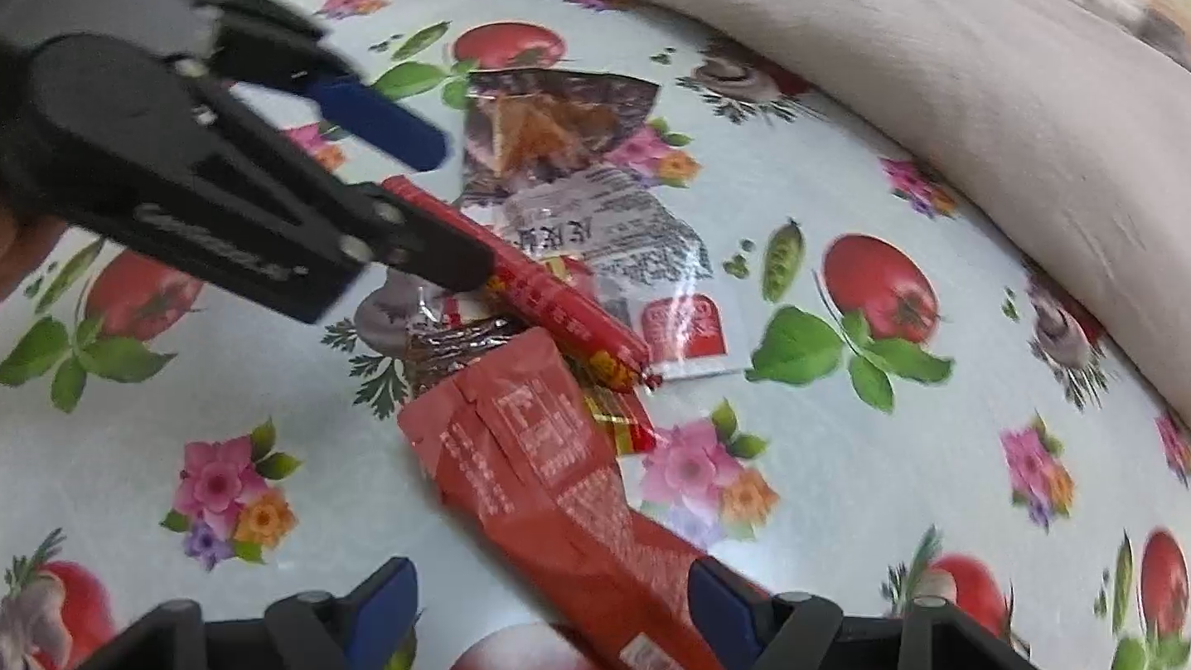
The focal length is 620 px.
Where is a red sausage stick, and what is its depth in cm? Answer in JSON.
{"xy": [543, 291], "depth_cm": 21.7}
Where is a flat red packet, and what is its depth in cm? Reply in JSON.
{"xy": [567, 522], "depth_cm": 18.6}
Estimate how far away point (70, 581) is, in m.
0.178
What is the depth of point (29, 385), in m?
0.209
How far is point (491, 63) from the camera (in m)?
0.313
